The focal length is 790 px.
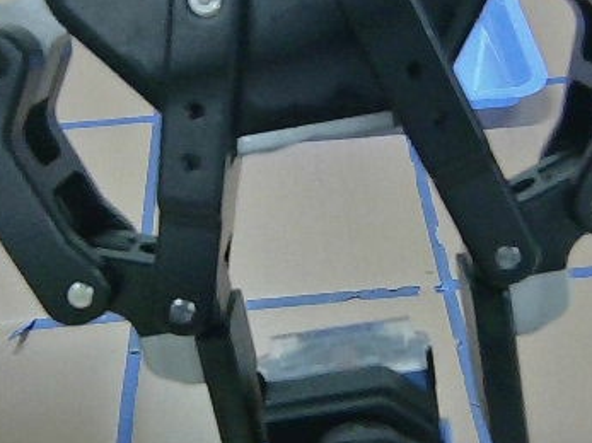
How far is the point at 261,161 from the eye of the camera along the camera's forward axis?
2.356ft

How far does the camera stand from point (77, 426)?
54.8 cm

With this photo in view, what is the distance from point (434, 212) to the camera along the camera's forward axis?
655mm

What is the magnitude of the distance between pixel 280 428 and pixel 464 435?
395 mm

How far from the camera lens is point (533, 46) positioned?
75.5 cm

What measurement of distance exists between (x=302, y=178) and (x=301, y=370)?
0.540 meters

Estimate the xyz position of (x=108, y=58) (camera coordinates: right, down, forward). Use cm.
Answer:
(-3.2, -2.8, 13.3)

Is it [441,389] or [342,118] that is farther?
[441,389]

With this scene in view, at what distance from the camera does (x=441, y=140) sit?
0.132m

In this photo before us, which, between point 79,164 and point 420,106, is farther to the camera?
point 79,164

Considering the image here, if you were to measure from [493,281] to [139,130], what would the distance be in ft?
2.142

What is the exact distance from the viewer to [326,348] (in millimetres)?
170

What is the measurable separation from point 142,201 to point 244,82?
22.59 inches

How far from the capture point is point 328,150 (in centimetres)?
71.9

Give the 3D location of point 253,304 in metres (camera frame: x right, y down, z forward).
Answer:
(-0.033, 0.063, 0.607)

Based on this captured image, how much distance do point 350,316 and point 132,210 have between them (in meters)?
0.222

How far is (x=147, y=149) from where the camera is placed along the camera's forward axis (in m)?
0.742

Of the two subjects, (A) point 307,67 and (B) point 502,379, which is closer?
(A) point 307,67

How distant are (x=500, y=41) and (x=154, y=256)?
0.727 metres

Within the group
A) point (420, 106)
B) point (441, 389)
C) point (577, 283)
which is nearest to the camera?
point (420, 106)

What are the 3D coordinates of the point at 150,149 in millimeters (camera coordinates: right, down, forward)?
(-136, -68, 741)

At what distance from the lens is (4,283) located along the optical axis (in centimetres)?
64.3

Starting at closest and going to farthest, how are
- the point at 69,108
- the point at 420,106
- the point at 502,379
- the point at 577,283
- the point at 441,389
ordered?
1. the point at 420,106
2. the point at 502,379
3. the point at 441,389
4. the point at 577,283
5. the point at 69,108
